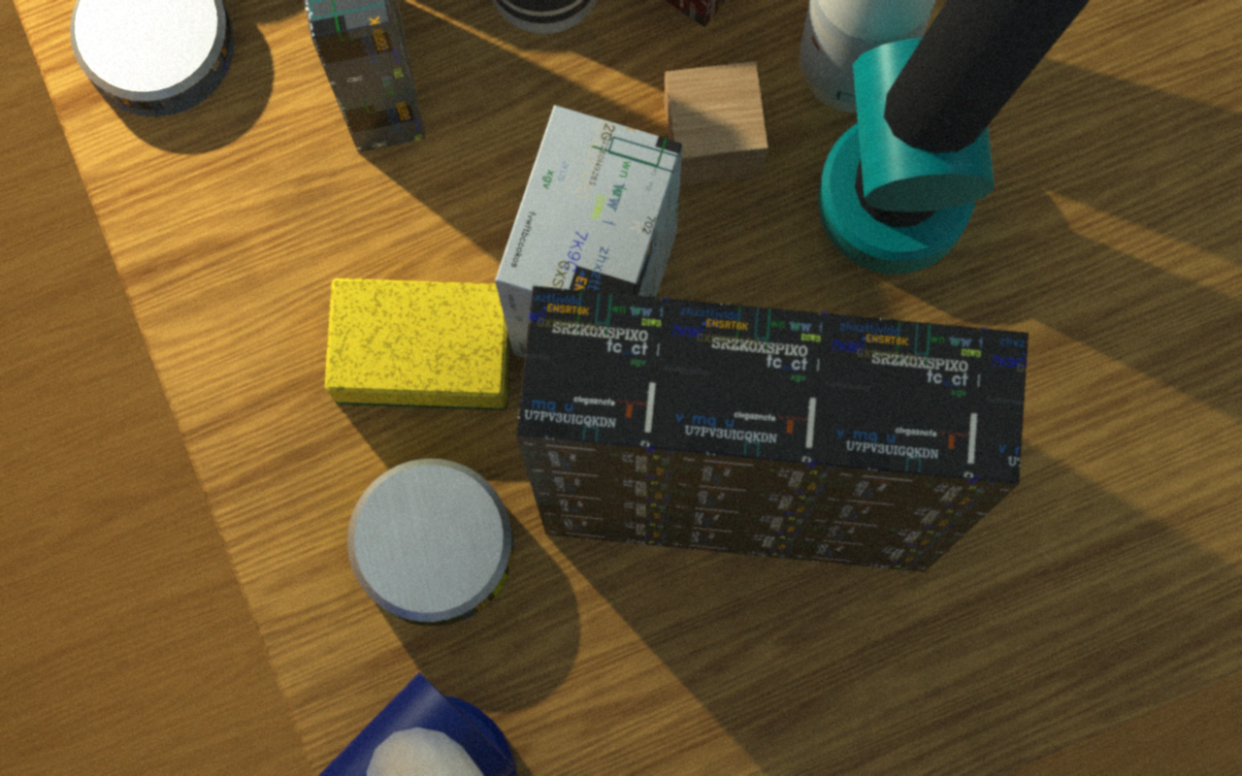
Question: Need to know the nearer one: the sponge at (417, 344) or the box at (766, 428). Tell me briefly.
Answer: The box, I think.

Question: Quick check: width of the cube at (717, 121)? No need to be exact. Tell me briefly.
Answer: Around 0.05 m across.

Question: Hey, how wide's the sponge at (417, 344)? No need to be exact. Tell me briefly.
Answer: I'd put it at 0.07 m.

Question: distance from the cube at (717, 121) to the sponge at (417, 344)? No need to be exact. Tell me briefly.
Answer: Close to 0.20 m.

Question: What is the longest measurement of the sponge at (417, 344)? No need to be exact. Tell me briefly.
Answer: Probably 0.10 m.

